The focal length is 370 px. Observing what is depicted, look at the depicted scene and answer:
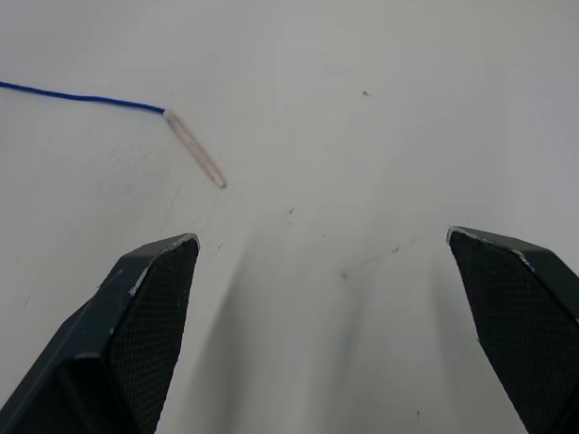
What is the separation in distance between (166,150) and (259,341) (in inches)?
3.72

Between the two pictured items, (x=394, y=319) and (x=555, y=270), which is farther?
(x=394, y=319)

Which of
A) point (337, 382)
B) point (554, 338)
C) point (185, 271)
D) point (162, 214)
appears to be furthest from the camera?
point (162, 214)

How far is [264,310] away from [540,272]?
0.276 feet

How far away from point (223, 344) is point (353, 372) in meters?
0.042

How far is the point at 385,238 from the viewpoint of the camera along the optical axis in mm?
139

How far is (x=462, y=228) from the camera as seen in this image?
0.103 meters

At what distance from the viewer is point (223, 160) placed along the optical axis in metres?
0.161

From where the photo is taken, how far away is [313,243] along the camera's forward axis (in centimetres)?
13.9

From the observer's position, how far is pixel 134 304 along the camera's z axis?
0.063 metres

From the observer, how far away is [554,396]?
0.063 metres

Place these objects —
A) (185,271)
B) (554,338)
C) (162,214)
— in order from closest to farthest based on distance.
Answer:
1. (554,338)
2. (185,271)
3. (162,214)

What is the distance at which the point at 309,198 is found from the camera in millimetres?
150

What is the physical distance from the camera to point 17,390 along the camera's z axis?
55 mm

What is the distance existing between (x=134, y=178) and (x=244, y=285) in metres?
0.071

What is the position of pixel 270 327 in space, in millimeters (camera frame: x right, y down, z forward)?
(-7, 37, 124)

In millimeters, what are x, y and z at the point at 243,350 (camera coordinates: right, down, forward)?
(-15, 44, 120)

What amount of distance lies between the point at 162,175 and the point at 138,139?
0.025 m

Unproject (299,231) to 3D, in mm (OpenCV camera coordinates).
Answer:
(4, 5, 142)

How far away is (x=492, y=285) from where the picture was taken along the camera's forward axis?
0.266 feet

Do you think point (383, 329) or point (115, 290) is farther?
point (383, 329)

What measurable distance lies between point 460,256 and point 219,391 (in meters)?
0.081
